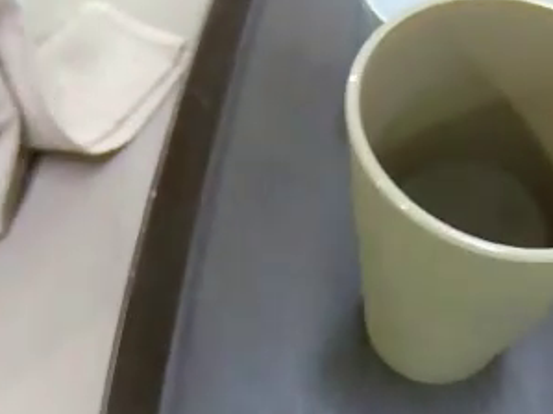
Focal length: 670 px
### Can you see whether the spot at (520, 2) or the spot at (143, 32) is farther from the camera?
The spot at (143, 32).

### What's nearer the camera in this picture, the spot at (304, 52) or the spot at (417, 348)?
The spot at (417, 348).

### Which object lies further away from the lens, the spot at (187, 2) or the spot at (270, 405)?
The spot at (187, 2).

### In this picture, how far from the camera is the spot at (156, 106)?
38.9 cm.

